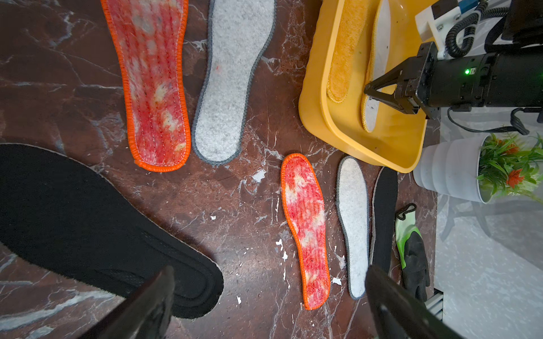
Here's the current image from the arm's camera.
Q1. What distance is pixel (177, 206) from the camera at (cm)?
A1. 21.4

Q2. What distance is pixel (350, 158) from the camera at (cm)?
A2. 34.3

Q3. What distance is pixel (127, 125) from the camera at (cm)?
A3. 18.4

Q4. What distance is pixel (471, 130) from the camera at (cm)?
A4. 49.9

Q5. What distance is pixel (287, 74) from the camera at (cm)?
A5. 27.8

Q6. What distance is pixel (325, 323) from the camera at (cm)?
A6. 33.4

